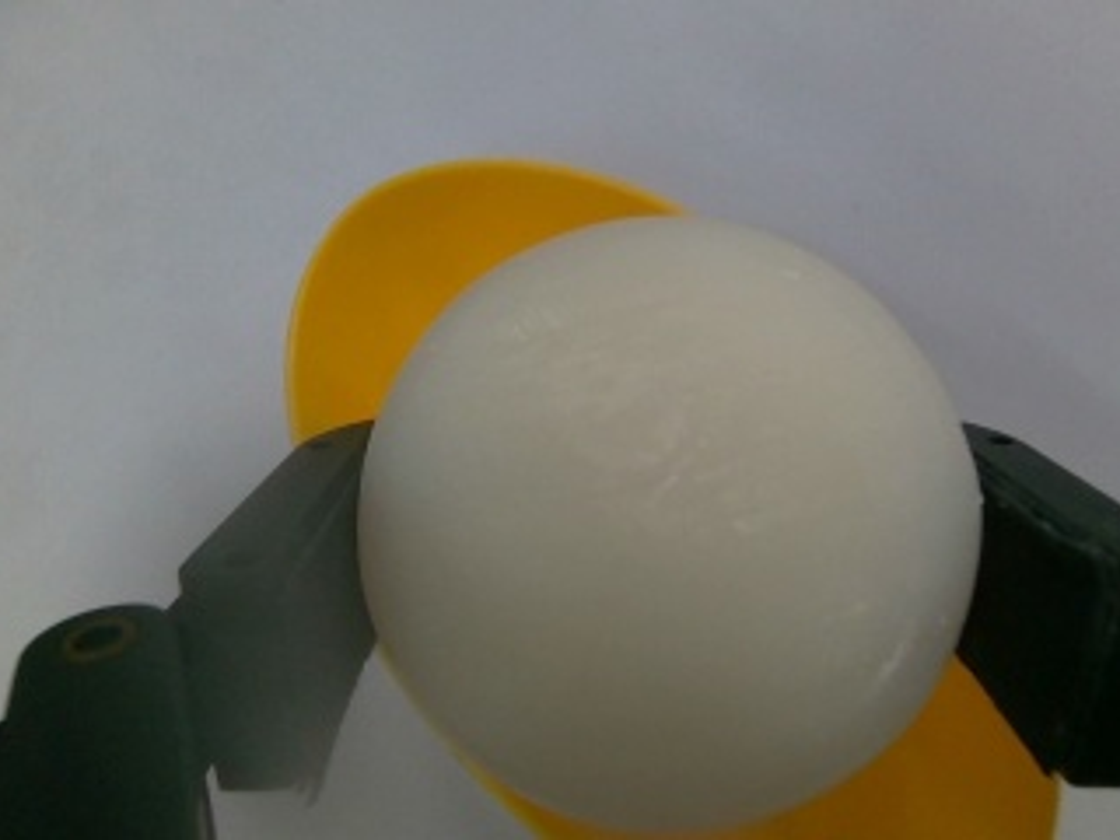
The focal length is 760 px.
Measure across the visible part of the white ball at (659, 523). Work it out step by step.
Physical size ≈ 6.3 cm
Edge pixels: (362, 523), (978, 523)
Size in pixels = 978 - 362 = 616 px
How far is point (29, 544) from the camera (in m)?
0.17
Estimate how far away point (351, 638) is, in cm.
8.1
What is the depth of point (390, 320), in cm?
13.1
